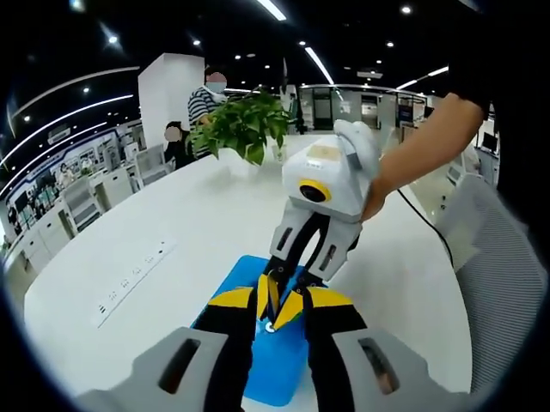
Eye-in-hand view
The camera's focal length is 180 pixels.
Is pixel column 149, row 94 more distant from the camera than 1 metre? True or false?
true
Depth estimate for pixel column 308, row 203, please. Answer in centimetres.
It's 17.3 centimetres away.
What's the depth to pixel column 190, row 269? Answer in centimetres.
Roughly 28.9 centimetres.
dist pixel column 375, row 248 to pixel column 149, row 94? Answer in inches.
Best guess: 151.2 inches.
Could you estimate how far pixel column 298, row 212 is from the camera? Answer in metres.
Roughly 0.191 metres.
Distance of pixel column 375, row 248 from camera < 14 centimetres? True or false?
false
